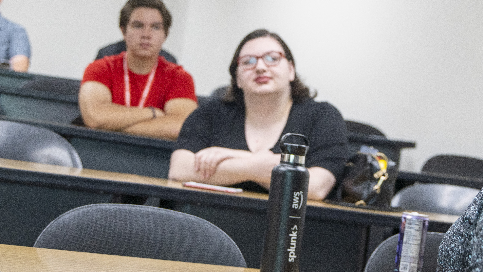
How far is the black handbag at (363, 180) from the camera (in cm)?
252.0
